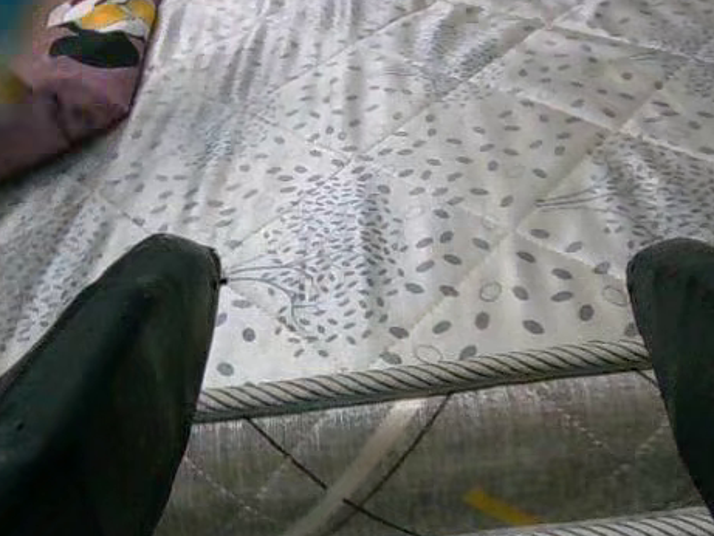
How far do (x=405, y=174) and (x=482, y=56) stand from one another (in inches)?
5.28

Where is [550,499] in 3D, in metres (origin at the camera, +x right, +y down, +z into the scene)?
(0.073, 0.086, 0.240)

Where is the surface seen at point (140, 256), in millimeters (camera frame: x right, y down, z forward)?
(-29, -2, 85)

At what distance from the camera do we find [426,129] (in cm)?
34.8

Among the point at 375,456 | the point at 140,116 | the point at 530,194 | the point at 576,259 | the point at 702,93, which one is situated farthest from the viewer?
the point at 140,116

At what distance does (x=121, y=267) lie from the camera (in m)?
0.082

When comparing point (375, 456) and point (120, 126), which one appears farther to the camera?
point (120, 126)

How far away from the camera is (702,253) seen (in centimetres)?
8.8

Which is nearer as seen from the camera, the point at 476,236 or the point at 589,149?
the point at 476,236

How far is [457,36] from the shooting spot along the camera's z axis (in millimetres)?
425

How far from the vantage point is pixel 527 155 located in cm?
32.1

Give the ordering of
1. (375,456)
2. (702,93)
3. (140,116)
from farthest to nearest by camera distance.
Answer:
(140,116) > (702,93) > (375,456)

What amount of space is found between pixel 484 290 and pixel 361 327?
0.174ft

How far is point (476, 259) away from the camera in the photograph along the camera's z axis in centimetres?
27.4

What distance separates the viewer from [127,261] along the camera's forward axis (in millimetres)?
84

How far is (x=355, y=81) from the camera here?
39.5 centimetres

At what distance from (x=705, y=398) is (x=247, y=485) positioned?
0.619 feet

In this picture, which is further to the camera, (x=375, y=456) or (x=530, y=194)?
(x=530, y=194)

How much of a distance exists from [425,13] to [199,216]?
25.3cm

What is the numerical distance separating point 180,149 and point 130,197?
0.045 m

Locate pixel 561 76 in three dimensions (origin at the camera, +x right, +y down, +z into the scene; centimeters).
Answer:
(12.4, -11.6, 37.1)

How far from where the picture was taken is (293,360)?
0.248 m

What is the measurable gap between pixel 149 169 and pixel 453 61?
7.91 inches
